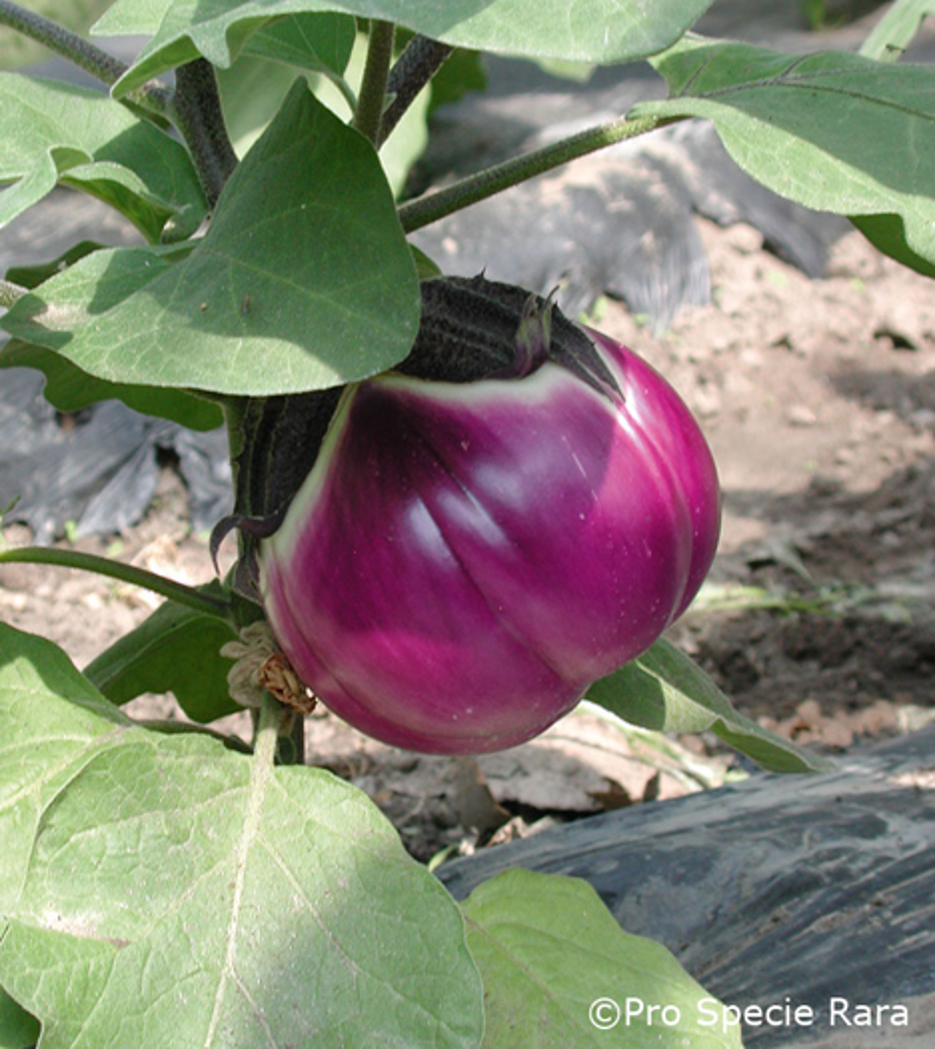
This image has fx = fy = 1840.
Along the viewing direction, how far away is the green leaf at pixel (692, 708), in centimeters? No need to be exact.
53

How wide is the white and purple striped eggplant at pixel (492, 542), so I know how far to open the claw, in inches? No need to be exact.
4

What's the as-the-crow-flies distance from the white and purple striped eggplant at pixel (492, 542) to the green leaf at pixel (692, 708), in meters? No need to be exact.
0.12

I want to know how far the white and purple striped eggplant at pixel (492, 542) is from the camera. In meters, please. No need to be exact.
0.44

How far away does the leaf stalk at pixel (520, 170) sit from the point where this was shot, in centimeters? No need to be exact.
49

